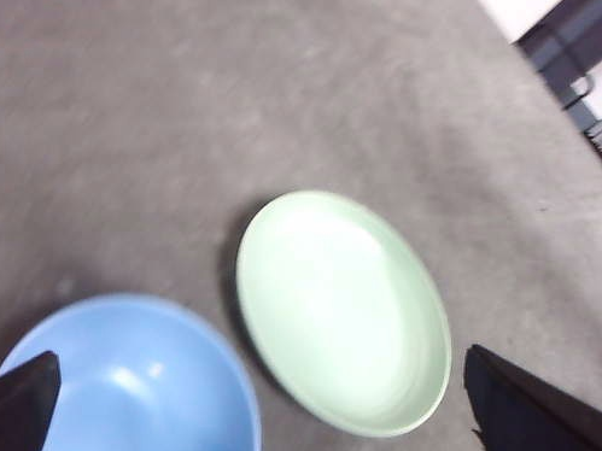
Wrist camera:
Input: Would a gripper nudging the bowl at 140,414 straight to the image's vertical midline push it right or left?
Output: right
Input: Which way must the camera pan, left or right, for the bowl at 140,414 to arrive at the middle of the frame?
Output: left
